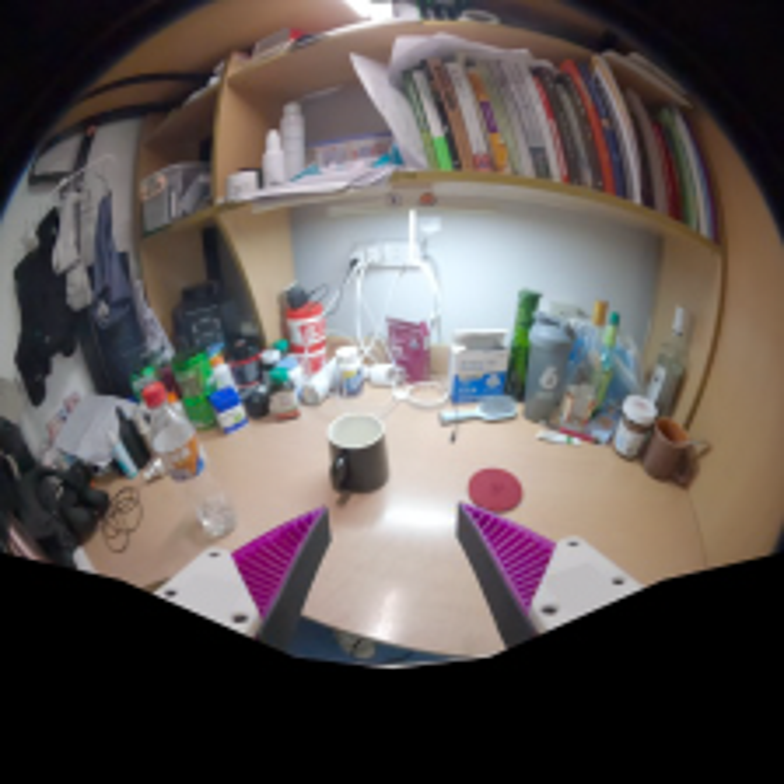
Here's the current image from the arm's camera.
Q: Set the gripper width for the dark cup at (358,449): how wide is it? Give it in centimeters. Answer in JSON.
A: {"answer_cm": 8.5}
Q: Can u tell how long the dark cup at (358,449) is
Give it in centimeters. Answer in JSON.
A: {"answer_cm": 12.2}
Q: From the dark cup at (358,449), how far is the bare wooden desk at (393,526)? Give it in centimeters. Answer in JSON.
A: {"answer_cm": 12.8}
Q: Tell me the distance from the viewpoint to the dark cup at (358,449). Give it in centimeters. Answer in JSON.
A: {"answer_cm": 43.4}
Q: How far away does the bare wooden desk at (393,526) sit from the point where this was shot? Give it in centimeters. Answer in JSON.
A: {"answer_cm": 42.3}
